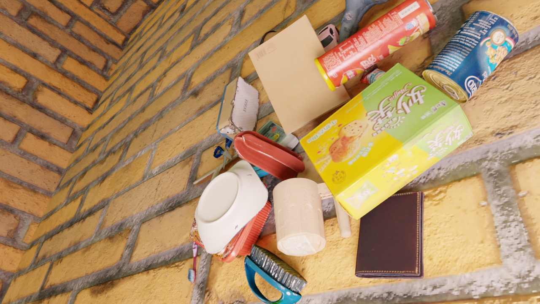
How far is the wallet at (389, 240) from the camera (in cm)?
54.4
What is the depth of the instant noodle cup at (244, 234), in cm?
78.2
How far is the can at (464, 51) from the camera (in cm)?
55.7
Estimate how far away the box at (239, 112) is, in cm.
99.6
